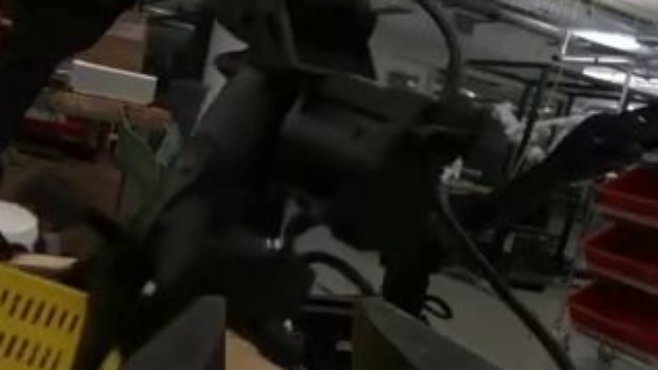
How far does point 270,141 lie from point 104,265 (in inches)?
4.12

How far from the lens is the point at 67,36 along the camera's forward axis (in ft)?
1.77

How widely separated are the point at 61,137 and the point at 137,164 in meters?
2.07

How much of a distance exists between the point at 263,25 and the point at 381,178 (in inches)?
3.70

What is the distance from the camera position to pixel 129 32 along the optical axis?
2.49 metres

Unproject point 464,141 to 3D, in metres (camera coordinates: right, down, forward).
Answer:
(0.065, -0.021, 0.342)

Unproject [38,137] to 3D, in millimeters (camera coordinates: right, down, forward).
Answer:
(-1140, -189, 2511)

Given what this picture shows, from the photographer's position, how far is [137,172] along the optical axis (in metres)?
0.66

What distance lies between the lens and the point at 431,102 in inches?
13.02

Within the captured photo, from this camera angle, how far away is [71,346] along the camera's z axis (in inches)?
15.85

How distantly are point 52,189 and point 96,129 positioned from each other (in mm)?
2336

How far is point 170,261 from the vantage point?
0.31m

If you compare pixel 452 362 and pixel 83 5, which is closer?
pixel 452 362

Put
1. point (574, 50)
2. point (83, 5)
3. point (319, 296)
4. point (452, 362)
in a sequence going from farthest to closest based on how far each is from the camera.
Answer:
point (574, 50)
point (319, 296)
point (83, 5)
point (452, 362)

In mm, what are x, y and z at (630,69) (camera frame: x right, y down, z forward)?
(2131, -824, 5164)

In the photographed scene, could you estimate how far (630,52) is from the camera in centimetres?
513.4

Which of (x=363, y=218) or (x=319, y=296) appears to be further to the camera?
(x=319, y=296)

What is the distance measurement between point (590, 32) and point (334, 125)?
17.216ft

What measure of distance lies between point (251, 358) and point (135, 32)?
6.732ft

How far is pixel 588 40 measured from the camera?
5.11 m

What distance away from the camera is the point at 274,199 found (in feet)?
1.12

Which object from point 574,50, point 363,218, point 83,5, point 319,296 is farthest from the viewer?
point 574,50
